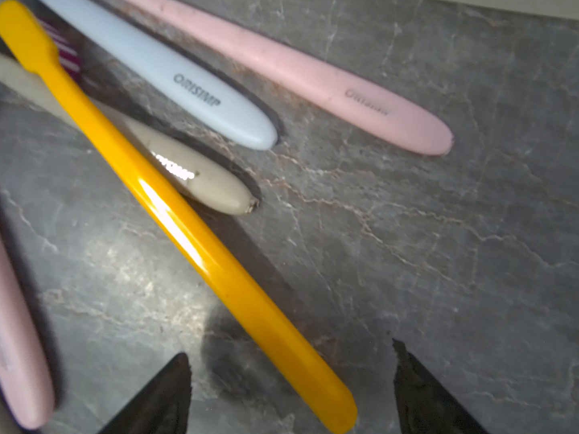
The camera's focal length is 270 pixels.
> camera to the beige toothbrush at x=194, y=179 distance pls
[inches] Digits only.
3.8
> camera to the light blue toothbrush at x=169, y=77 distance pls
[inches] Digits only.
3.9
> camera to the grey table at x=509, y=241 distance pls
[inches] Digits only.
4.1
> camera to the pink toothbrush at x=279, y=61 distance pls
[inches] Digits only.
3.9
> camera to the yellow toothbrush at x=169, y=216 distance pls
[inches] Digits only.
3.6
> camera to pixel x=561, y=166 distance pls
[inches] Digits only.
4.0
